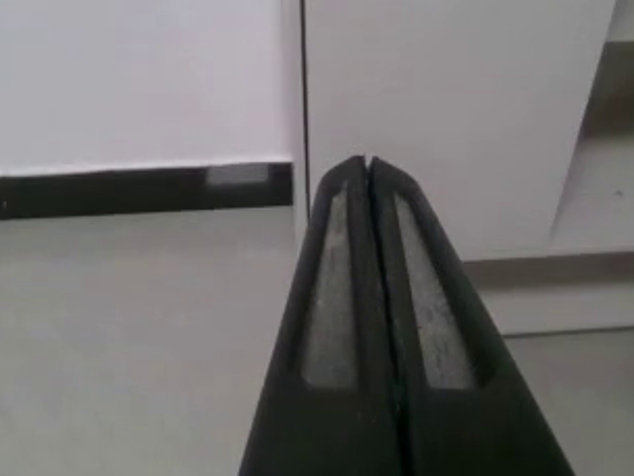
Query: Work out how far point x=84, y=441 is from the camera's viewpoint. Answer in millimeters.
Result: about 739 mm
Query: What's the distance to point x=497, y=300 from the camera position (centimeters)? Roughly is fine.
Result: about 85 cm
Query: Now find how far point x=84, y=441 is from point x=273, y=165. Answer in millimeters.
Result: about 426 mm
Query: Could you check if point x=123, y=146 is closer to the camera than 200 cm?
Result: yes
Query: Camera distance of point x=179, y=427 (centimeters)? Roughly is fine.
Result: about 75 cm
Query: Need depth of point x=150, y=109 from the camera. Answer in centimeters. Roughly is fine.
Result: about 88 cm
